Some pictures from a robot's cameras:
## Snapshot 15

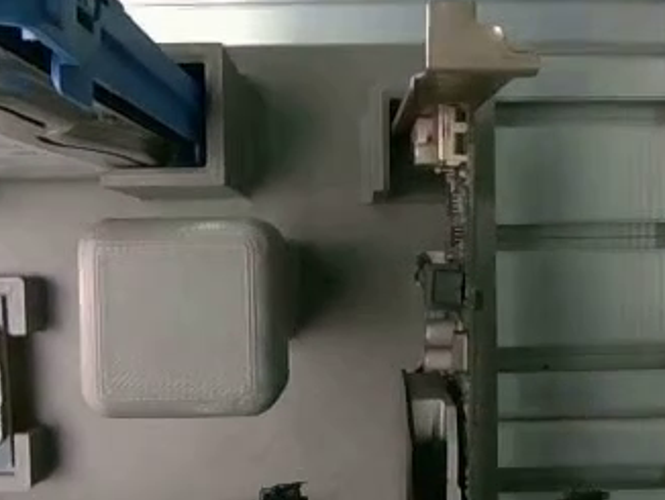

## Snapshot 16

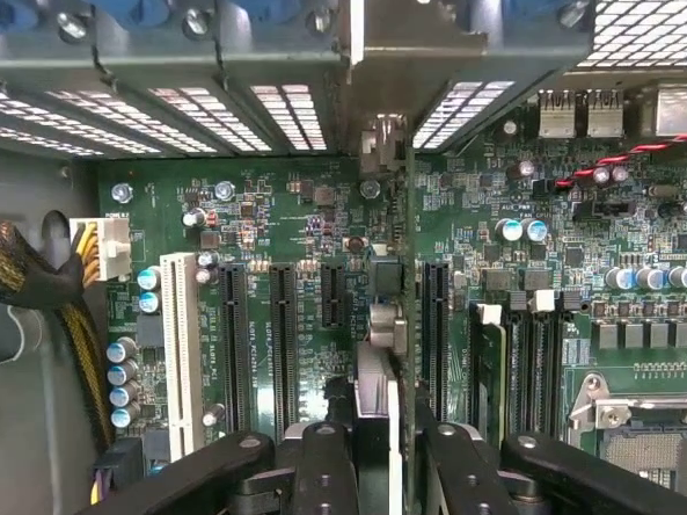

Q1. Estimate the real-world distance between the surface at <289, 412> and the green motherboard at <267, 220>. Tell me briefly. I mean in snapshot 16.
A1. 0.080m

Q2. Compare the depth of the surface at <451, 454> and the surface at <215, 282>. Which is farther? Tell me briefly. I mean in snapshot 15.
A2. The surface at <451, 454>, by depth.

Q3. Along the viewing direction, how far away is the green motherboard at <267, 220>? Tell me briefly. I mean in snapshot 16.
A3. I'd estimate 0.185m.

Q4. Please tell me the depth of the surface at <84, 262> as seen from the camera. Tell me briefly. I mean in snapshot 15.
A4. Somewhere near 0.118m.

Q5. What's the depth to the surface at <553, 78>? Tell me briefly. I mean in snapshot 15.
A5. I'd estimate 0.255m.

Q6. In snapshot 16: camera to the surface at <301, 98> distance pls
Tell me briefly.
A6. Roughly 0.101m.

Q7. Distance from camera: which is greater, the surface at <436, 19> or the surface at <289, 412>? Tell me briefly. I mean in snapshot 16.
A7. The surface at <289, 412> is the more distant one.

